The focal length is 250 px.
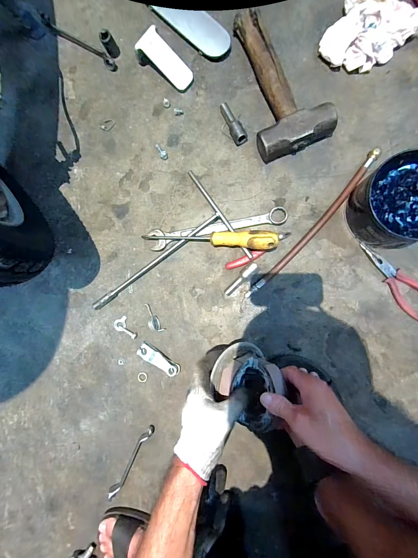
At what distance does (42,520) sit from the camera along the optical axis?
51.7cm

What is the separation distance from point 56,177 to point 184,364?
468 millimetres

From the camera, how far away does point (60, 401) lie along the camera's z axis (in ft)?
1.707

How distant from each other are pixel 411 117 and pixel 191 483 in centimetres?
64.5

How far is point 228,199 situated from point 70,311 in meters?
0.388

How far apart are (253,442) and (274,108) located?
0.594 metres

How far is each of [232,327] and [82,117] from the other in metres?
0.528

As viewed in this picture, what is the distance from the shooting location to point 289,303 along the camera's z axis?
45.7cm

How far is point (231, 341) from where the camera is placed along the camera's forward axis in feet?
1.541

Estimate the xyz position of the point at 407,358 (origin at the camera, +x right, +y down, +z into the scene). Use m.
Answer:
(0.336, 0.135, 0.430)

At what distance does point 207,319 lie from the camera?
47.7 centimetres

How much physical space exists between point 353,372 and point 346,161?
1.217 ft

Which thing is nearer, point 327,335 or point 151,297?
point 327,335

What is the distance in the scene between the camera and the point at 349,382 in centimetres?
44.2

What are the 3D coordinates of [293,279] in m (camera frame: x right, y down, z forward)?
(0.151, 0.001, 0.458)

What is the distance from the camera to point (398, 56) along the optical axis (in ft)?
1.443

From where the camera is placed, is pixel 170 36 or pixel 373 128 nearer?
pixel 373 128

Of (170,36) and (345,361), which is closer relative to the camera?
(345,361)

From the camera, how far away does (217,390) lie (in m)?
0.383

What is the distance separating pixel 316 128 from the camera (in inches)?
16.44

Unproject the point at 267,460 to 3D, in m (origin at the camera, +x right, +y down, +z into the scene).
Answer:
(0.105, 0.327, 0.459)
